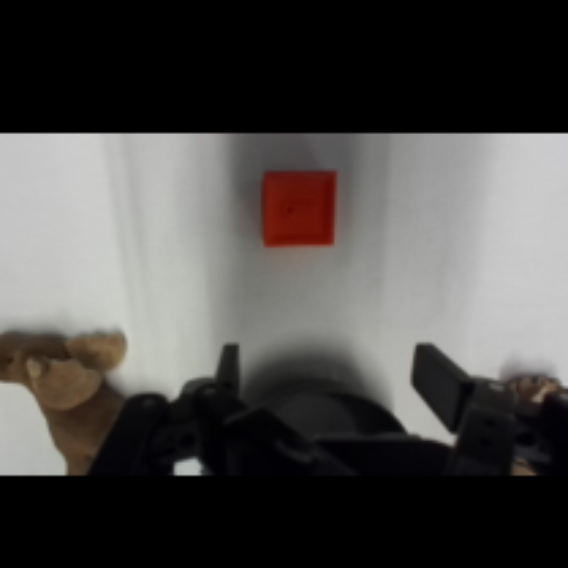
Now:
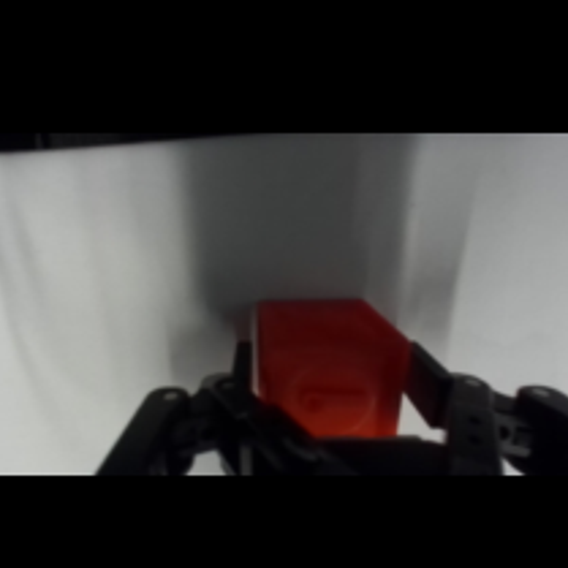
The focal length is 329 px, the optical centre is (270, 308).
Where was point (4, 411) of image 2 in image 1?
[116, 250]
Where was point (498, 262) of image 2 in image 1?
[401, 154]
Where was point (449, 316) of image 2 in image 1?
[375, 189]
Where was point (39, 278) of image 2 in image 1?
[143, 165]
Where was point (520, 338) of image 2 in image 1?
[420, 204]
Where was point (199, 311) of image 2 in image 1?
[230, 185]
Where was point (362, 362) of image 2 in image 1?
[312, 180]
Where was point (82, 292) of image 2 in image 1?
[166, 173]
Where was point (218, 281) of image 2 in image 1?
[241, 166]
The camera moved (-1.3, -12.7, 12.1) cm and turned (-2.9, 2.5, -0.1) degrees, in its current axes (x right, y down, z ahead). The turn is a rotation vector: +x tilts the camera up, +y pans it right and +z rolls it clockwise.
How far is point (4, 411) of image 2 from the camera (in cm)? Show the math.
In image 1: (116, 250)
Lens distortion: small
Without the rotation = (116, 250) rotated by (2.9, -2.5, 0.1) degrees = (97, 231)
Shift in y = 231 - 411 = -180 px
Pixels from centre = 231 - 308 = -77 px
Depth = (focal length * move down - pixels from centre * move ahead) / shift = (329 * (-12.7) - (-77) * 12.1) / (-180) = (-4178.3 - (-931.7)) / (-180) = -3246.6 / (-180) = 18.0 cm
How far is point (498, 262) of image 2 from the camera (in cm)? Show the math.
In image 1: (401, 154)
Lens distortion: small
Without the rotation = (401, 154) rotated by (2.9, -2.5, 0.1) degrees = (388, 136)
Shift in y = 136 - 262 = -126 px
Pixels from centre = 136 - 308 = -172 px
Depth = (focal length * move down - pixels from centre * move ahead) / shift = (329 * (-12.7) - (-172) * 12.1) / (-126) = (-4178.3 - (-2081.2)) / (-126) = -2097.1 / (-126) = 16.6 cm
